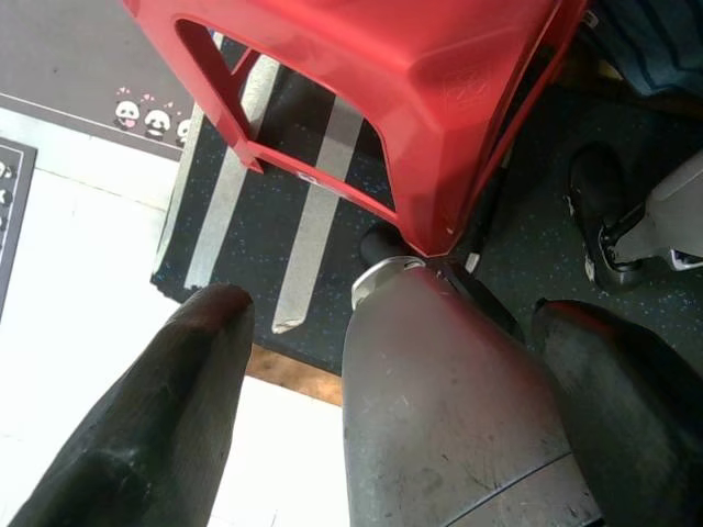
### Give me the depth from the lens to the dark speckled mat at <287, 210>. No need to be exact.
Its depth is about 0.64 m.

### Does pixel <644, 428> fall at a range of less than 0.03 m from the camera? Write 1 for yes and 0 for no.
0

